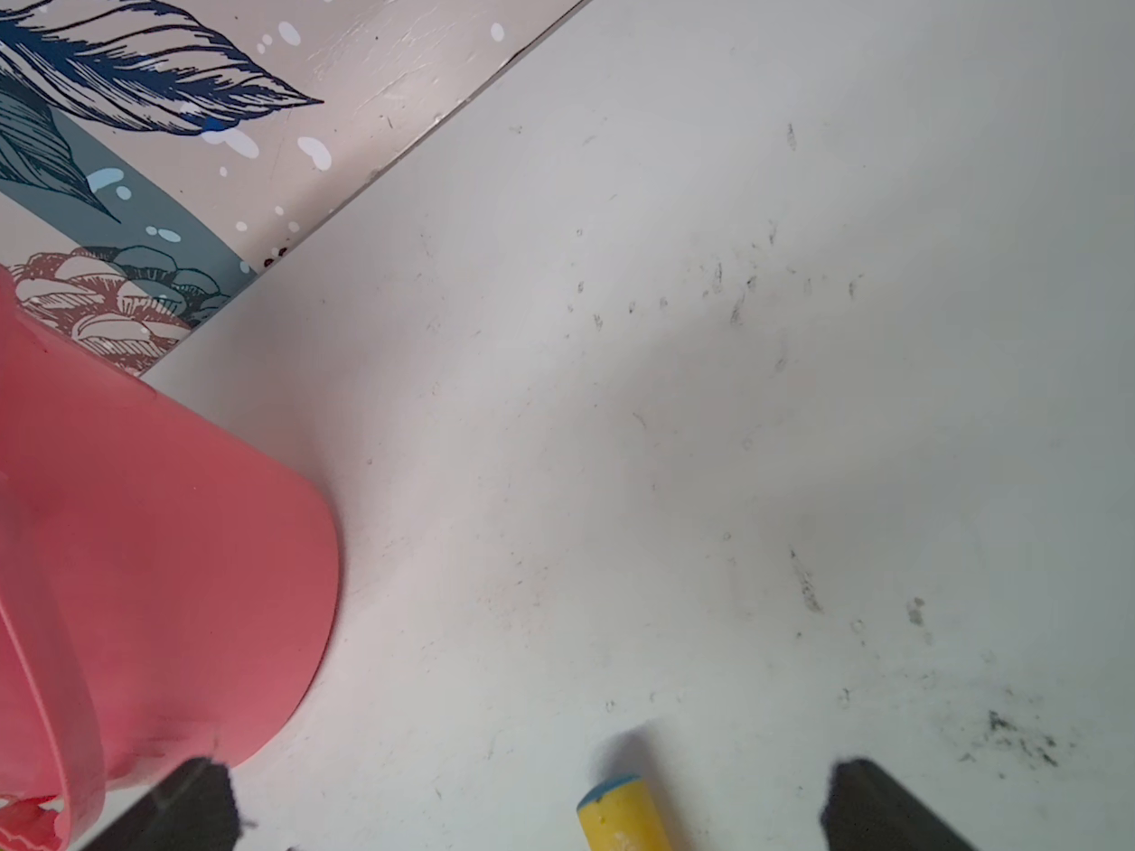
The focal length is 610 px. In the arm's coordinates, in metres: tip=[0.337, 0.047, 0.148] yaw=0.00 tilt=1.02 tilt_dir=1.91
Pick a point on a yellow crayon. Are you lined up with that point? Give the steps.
Yellow crayon: at (620, 818)
Spot straight below the gripper: (737, 782)
Offset right in the image ≈ -0.034 m
Offset up in the image ≈ -0.010 m
Image right, in the arm's axes = (cos(yaw), sin(yaw)) = (cos(0.00), sin(0.00)) = (1.000, 0.000)
Image up, in the arm's axes = (-sin(yaw), cos(yaw)) = (0.000, 1.000)
Move = offset right × image right + offset up × image up = -0.034 × (1.000, 0.000) + (-0.010) × (0.000, 1.000) = (-0.034, -0.010) m
Target = tip + move = (0.337, 0.047) + (-0.034, -0.010) = (0.303, 0.037) m
Distance to move = √((-0.034)² + (-0.010)²) = 0.035 m
Lined up (within 0.02 m)? 0.035 ≥ 0.02, so no
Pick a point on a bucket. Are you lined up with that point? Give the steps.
Bucket: at (23, 608)
Spot straight below the gripper: (737, 782)
Offset right in the image ≈ -0.162 m
Offset up in the image ≈ 0.040 m
Image right, in the arm's axes = (cos(yaw), sin(yaw)) = (cos(0.00), sin(0.00)) = (1.000, 0.000)
Image up, in the arm's axes = (-sin(yaw), cos(yaw)) = (0.000, 1.000)
Move = offset right × image right + offset up × image up = -0.162 × (1.000, 0.000) + 0.040 × (0.000, 1.000) = (-0.162, 0.040) m
Target = tip + move = (0.337, 0.047) + (-0.162, 0.040) = (0.175, 0.087) m
Distance to move = √((-0.162)² + 0.040²) = 0.167 m
Lined up (within 0.02 m)? 0.167 ≥ 0.02, so no
